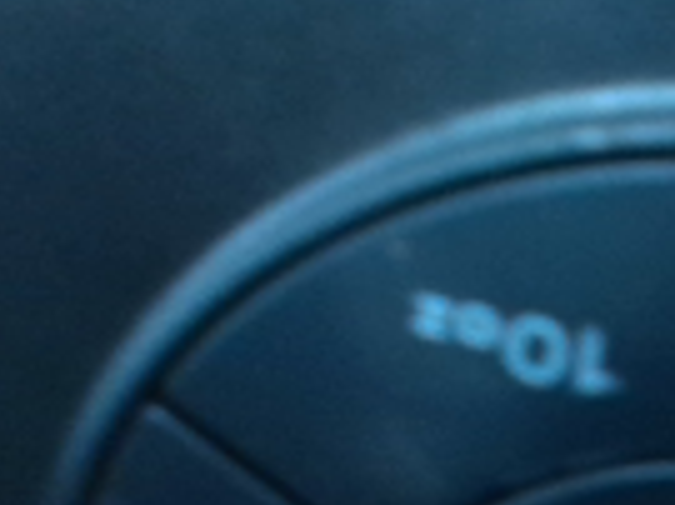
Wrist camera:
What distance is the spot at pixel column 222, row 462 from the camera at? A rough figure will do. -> approx. 70mm
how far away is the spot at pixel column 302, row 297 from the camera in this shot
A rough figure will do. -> approx. 65mm
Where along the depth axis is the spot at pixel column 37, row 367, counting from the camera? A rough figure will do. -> approx. 72mm
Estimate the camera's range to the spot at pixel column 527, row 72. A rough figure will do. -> approx. 59mm
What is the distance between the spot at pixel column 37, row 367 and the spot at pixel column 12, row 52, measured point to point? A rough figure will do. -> approx. 15mm
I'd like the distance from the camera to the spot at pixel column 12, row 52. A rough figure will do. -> approx. 65mm
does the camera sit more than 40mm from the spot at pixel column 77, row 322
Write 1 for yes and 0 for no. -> 1
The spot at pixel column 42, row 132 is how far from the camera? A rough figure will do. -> approx. 67mm
